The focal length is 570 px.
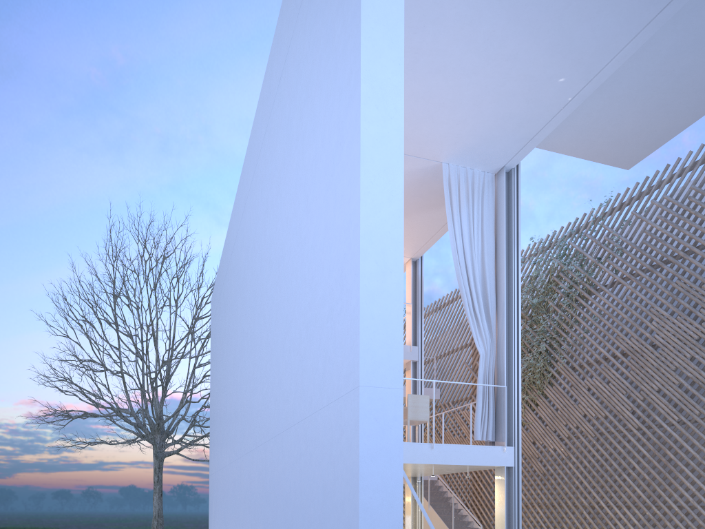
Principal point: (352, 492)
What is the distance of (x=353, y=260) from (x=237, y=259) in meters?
4.22

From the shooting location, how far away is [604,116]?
14.6 ft

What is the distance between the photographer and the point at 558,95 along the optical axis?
390cm

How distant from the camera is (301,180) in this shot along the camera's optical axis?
3.28 m

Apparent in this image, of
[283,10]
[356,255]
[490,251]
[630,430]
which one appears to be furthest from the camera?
[630,430]

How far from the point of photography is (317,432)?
2.88 meters

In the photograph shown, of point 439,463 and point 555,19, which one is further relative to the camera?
point 439,463

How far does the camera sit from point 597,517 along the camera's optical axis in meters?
6.02

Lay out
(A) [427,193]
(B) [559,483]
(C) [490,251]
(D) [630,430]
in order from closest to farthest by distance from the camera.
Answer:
(C) [490,251], (A) [427,193], (D) [630,430], (B) [559,483]

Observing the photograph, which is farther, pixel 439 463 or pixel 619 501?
pixel 619 501

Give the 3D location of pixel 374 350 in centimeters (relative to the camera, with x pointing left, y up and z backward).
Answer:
(-9, 57, -229)

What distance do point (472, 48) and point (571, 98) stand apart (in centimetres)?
89

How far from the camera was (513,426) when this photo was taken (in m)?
4.70

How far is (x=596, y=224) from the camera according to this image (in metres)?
6.04

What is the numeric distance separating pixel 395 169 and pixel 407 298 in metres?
4.37

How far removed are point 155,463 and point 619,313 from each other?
476 inches

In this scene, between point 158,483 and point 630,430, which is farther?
point 158,483

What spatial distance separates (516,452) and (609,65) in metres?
2.65

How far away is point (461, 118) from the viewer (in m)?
4.14

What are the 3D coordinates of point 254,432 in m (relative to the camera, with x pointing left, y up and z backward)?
(0.84, 0.51, -4.85)

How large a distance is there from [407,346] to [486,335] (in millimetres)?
1786

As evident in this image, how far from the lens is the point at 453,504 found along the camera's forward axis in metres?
7.41

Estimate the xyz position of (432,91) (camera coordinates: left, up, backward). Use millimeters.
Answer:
(-543, 2739, -3871)
